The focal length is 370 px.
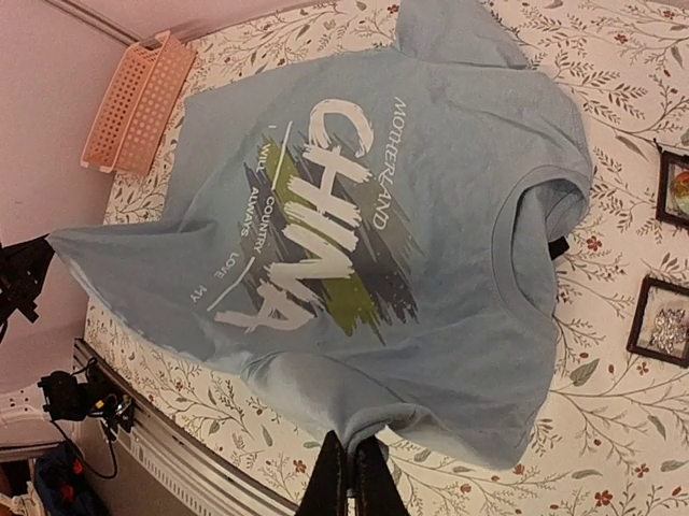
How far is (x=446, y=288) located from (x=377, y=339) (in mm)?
82

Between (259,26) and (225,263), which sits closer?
(225,263)

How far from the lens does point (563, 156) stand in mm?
291

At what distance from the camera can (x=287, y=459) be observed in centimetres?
39.8

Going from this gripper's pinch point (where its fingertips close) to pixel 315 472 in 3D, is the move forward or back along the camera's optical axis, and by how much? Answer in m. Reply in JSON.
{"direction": "back", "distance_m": 0.023}

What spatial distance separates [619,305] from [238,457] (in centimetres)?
48.5

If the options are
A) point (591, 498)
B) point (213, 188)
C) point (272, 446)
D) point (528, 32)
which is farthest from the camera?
point (213, 188)

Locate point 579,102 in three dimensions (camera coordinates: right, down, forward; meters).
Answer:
(0.241, -0.158, 0.304)

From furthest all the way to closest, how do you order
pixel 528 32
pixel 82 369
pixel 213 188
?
pixel 82 369
pixel 213 188
pixel 528 32

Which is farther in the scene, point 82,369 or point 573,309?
point 82,369

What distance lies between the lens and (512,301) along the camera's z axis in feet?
0.980

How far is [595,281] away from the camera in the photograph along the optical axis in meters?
0.281

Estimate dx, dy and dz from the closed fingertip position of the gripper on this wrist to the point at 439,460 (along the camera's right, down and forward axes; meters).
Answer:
(0.092, 0.153, 0.227)

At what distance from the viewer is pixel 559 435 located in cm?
27.3

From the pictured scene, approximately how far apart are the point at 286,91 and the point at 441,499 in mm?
537

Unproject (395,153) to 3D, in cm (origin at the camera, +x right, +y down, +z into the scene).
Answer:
(5.2, -10.9, 37.6)

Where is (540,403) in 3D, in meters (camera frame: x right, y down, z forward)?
(0.176, 0.133, 0.281)

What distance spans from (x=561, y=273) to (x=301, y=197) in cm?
28.9

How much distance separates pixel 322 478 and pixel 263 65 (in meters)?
0.587

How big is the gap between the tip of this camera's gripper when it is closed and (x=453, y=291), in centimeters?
25.6

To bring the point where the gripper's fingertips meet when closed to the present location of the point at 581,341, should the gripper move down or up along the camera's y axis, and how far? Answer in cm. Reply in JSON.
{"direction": "down", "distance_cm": 2.5}

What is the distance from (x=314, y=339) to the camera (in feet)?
1.215

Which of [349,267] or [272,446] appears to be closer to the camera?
[349,267]

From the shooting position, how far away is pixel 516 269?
302mm

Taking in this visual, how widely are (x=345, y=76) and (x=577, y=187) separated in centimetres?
30.3

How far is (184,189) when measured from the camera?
55.5 cm

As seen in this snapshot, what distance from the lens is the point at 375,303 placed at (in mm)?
362
